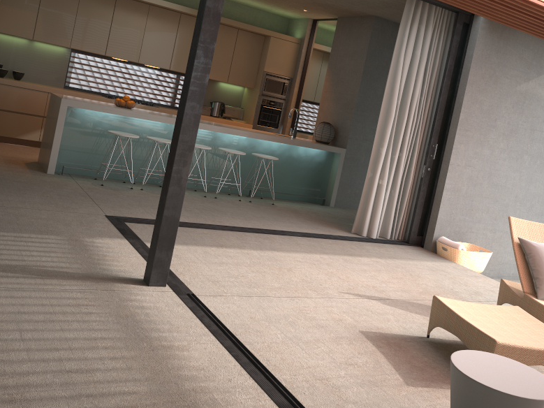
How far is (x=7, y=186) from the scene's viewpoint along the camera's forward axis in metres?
6.27

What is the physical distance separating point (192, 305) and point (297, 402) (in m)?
1.19

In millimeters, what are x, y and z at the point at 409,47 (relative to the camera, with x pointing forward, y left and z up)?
(7189, -1652, 1868)

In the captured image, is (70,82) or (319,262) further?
(70,82)

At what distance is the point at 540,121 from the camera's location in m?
7.96

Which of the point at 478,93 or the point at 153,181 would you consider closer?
the point at 478,93

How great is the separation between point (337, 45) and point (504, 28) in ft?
10.0

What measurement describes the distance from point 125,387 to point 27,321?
2.59ft

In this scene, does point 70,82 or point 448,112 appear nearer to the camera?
point 448,112

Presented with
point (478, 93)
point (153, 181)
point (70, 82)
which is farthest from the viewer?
point (70, 82)

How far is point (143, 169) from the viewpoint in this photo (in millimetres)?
7841

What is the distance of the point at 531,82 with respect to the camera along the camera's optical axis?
7723 millimetres

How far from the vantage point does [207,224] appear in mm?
6402

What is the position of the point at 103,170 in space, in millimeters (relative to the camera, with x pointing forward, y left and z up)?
(7706, 2064, 416)

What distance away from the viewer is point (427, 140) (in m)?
7.60

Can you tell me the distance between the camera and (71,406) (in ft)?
8.61

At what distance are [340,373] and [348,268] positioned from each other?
94.9 inches

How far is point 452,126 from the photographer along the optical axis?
7.38 meters

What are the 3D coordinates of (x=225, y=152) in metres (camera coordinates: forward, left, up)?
(8.20, 0.62, 0.68)

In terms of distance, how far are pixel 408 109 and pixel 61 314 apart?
5.05 metres

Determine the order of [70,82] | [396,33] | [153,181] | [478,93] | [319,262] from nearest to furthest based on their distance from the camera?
[319,262] < [478,93] < [153,181] < [396,33] < [70,82]

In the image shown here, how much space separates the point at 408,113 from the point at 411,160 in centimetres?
60

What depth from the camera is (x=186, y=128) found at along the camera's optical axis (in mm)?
4057
